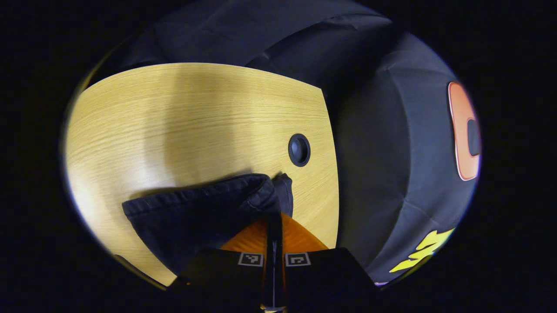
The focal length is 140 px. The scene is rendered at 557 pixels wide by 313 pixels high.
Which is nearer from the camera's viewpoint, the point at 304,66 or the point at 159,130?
the point at 159,130

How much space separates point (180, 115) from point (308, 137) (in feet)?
0.678

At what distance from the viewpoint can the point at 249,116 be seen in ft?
0.534

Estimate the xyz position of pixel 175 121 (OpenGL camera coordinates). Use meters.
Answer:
(-0.098, 0.040, -0.103)

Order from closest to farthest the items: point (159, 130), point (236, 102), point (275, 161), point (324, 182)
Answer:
1. point (159, 130)
2. point (236, 102)
3. point (275, 161)
4. point (324, 182)

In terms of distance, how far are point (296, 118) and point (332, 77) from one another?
225 mm

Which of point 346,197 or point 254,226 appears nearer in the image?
point 254,226

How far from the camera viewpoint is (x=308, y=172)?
240 mm

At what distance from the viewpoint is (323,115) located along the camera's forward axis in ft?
0.981

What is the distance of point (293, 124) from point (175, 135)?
172mm

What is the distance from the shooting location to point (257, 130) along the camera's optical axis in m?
0.171

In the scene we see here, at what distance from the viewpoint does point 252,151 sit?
0.164 m

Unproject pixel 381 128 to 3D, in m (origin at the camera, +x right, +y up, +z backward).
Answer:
(0.220, 0.072, -0.227)

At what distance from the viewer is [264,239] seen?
0.287ft

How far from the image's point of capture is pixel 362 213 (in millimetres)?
311

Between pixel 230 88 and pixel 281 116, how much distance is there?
89 millimetres

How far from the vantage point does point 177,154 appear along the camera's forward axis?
0.106 metres

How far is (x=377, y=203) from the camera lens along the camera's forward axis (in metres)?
0.270

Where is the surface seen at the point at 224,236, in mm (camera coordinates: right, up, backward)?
(-53, -89, -114)

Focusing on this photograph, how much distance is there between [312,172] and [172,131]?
0.227m

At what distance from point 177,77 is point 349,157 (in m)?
0.369

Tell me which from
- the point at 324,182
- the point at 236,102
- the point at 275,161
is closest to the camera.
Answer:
the point at 236,102

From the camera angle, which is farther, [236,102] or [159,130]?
[236,102]
